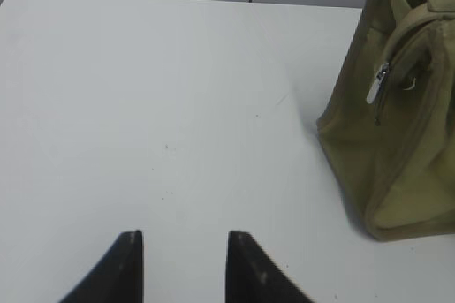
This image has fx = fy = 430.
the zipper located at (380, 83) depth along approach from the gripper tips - 27 centimeters
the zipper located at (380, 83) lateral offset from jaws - 17 centimeters right
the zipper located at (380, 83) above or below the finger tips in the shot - above
